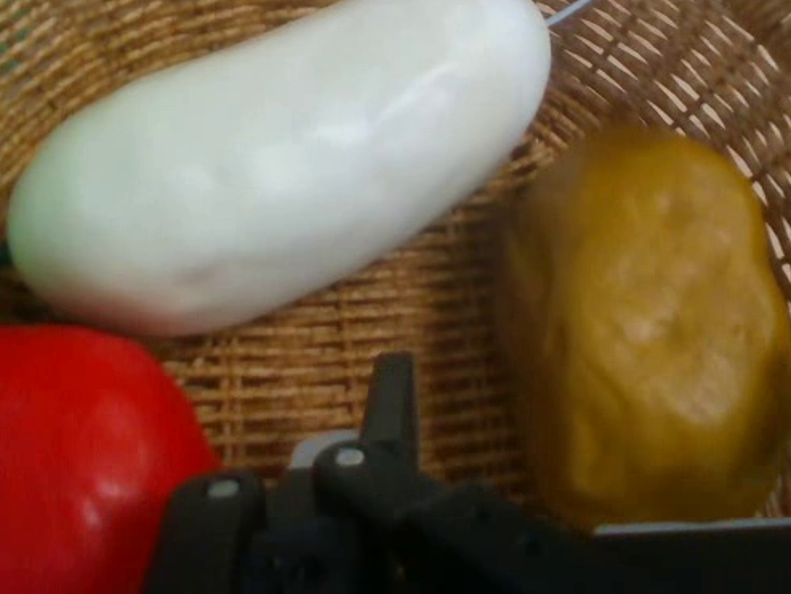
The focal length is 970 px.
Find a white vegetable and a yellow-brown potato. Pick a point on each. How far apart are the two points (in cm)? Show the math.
White vegetable: pixel (287, 152), depth ≈ 19.3 cm
Yellow-brown potato: pixel (647, 321), depth ≈ 19.3 cm
Gap across the image ≈ 7.9 cm
Depth gap = 19.3 - 19.3 = 0.0 cm
Distance = sqrt(gap across the image^2 + depth gap^2) = sqrt(7.9^2 + 0.0^2) = 7.9 cm
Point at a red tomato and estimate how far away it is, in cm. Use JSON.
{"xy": [53, 458], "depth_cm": 15.8}
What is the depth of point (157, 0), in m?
0.245
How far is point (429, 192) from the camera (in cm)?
21.3
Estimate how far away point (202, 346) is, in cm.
23.2
